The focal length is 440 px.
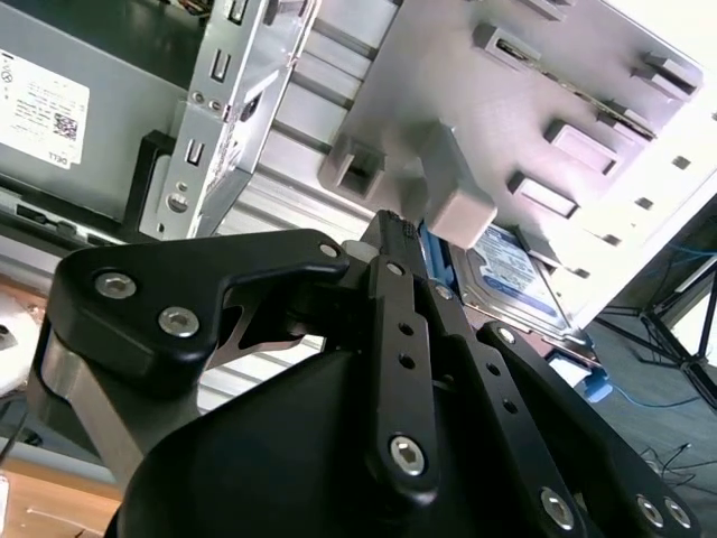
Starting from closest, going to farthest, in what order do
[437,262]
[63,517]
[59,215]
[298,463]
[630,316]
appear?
[298,463] → [59,215] → [437,262] → [63,517] → [630,316]

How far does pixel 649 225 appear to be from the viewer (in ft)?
1.259

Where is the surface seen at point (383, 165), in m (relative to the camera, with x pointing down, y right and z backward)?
(-0.075, 0.019, -0.330)

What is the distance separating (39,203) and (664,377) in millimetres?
1914

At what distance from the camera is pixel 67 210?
0.698 feet

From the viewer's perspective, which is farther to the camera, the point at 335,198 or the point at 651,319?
the point at 651,319

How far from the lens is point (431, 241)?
31.2 cm

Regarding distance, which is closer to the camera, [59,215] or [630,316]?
[59,215]

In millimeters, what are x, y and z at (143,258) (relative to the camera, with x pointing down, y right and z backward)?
(-2, -41, -84)

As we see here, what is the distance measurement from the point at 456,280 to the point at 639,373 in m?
1.674

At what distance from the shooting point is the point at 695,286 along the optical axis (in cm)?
125.6

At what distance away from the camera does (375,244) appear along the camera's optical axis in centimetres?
14.3

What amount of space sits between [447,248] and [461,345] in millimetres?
197

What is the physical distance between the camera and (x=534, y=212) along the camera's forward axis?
1.215 feet

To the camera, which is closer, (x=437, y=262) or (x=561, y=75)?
(x=437, y=262)

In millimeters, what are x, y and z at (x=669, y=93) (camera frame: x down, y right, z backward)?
(-119, 215, -302)

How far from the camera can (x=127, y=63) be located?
0.598ft

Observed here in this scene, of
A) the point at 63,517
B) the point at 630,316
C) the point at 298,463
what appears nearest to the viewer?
the point at 298,463

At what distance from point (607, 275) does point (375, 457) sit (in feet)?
1.377

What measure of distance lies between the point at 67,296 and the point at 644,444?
2.227 meters

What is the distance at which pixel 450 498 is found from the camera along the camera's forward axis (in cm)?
6.8

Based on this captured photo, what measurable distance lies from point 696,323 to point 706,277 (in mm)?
162

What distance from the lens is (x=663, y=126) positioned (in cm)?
33.1
